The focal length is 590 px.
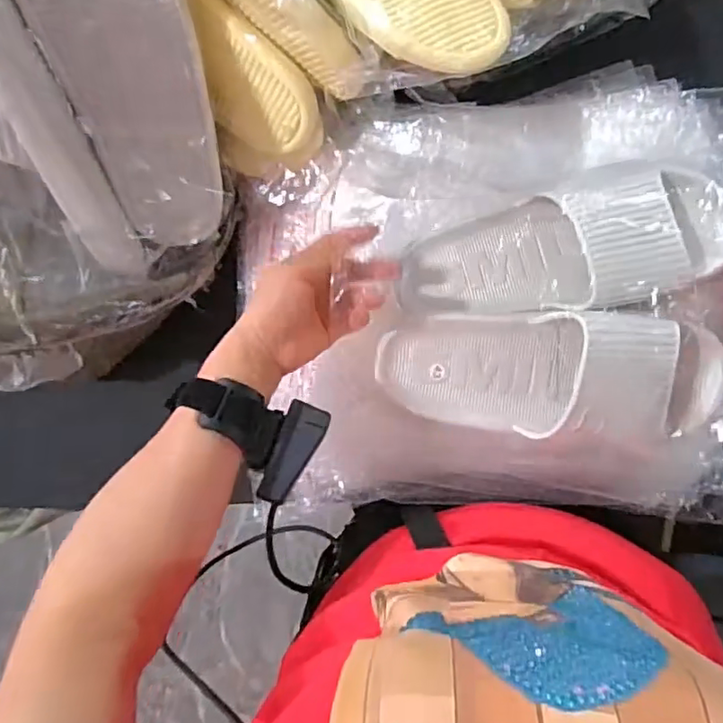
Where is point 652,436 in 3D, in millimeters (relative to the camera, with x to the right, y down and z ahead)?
(222, 56, 434)

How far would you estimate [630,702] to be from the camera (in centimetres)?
18.1

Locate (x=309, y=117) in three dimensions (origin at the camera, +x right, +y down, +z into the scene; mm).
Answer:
(-42, -208, 489)

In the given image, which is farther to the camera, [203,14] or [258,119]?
[258,119]

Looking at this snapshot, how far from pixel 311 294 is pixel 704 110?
1.160ft

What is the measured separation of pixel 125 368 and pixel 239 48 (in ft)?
1.04

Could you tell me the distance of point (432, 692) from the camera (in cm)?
18.7

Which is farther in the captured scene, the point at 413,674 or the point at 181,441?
the point at 181,441

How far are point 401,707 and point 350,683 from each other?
2.1 centimetres

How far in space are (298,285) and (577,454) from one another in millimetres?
245

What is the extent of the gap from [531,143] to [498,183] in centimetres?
4.4

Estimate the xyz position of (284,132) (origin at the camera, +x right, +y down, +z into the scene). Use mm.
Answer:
(-64, -196, 496)

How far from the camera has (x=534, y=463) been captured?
1.532 feet

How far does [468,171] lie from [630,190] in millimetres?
139

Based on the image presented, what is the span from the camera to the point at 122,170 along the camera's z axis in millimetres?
471

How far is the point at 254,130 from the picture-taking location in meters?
0.50

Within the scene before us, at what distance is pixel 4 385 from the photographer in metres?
0.44

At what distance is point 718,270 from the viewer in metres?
0.44

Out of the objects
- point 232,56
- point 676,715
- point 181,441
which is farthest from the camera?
point 232,56

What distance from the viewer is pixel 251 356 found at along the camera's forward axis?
0.40 meters

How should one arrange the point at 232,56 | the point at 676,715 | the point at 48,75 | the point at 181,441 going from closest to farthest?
the point at 676,715 → the point at 181,441 → the point at 48,75 → the point at 232,56

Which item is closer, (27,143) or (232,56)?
(27,143)

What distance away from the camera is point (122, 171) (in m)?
0.47
